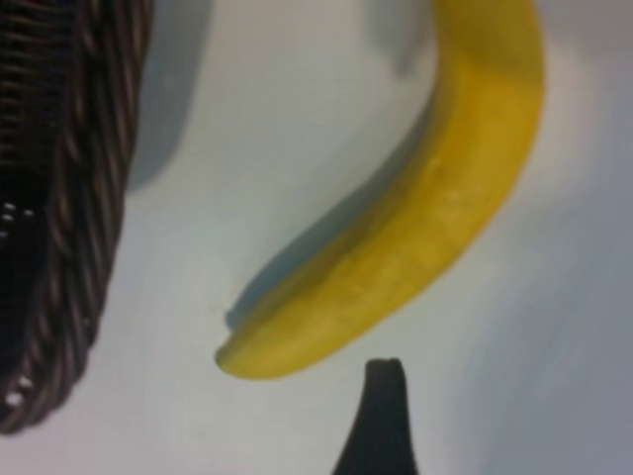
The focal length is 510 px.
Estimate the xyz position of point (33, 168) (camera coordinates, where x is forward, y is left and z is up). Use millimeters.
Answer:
(191, 106, 21)

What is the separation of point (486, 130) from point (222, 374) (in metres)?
0.140

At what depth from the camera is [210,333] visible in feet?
0.679

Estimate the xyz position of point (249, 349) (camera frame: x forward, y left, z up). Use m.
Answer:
(0.193, 0.026, -0.047)

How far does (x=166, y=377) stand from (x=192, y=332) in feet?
0.073

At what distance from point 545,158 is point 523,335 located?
0.245 ft

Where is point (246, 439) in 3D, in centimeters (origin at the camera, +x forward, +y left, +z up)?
(21.7, 3.1, -9.1)

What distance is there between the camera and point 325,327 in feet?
0.618

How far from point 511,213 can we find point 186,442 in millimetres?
165

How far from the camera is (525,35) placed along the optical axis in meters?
0.169

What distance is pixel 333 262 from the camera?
19.0 cm

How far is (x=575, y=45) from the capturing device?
0.194m

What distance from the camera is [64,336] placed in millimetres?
129

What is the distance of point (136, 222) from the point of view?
195 mm

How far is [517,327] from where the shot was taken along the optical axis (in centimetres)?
21.6

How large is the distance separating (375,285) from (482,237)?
5.3 centimetres

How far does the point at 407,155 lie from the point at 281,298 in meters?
0.074

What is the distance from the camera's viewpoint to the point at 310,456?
221mm
